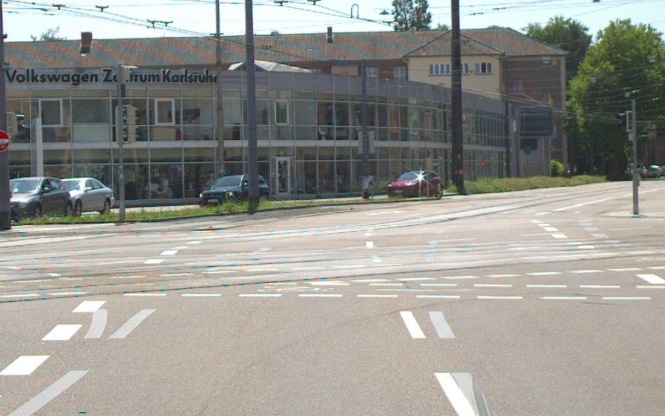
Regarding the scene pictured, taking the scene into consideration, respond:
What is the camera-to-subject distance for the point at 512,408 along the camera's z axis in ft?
45.1

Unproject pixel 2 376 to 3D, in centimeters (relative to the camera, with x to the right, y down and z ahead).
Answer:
(-255, 129, 1564)

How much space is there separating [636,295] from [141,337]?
7.54 m

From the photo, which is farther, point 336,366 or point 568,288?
point 568,288

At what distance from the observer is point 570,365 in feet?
55.1

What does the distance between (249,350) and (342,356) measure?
0.97 m

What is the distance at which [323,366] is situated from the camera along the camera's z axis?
16536 millimetres

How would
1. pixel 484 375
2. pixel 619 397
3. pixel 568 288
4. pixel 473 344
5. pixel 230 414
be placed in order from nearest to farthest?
pixel 230 414
pixel 619 397
pixel 484 375
pixel 473 344
pixel 568 288

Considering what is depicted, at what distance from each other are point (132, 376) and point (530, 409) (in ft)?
11.6

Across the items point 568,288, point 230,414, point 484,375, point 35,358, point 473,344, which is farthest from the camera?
point 568,288

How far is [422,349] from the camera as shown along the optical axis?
18.0m

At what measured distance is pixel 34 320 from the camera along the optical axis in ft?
67.9

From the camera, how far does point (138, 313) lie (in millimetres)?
21555

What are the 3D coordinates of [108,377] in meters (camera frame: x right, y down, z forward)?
(-1.72, 1.29, 15.64)

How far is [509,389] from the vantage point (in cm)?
1500

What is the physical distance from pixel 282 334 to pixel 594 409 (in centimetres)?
605

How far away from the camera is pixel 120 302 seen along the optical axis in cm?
2293

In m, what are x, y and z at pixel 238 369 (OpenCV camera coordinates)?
(-0.75, 1.28, 16.31)

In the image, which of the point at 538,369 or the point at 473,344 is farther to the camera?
the point at 473,344

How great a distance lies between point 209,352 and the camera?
1765 centimetres

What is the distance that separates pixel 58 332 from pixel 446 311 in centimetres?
460

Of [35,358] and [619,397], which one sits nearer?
[619,397]

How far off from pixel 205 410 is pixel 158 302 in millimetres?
9372
